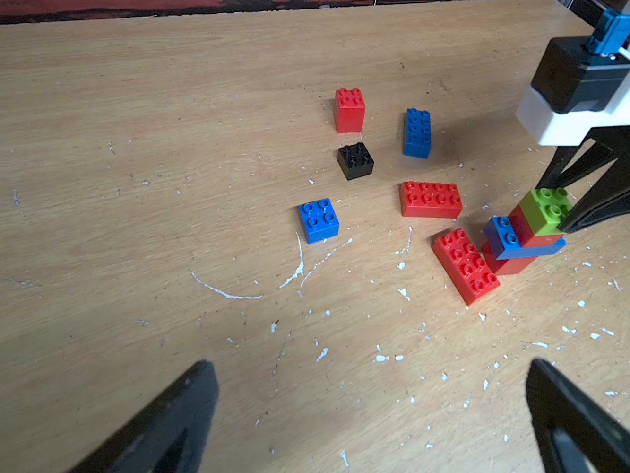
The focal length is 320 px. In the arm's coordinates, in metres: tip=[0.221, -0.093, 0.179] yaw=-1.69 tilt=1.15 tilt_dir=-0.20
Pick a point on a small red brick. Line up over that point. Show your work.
Small red brick: at (349, 109)
Spot straight below the gripper: (324, 426)
Offset right in the picture ≈ 0.007 m
Offset up in the picture ≈ 0.287 m
Picture right, in the arm's axes = (cos(yaw), sin(yaw)) = (cos(-1.69), sin(-1.69)) = (-0.119, -0.993)
Picture up, in the arm's axes = (-sin(yaw), cos(yaw)) = (0.993, -0.119)
Move = offset right * picture right + offset up * picture up = 0.007 * (-0.119, -0.993) + 0.287 * (0.993, -0.119) = (0.284, -0.041) m
New position = tip + move = (0.221, -0.093) + (0.284, -0.041) = (0.505, -0.134) m
Length of the move = sqrt(0.284^2 + (-0.041)^2) = 0.287 m
Lined up to begin with (within 0.02 m)? 0.287 >= 0.02, so no
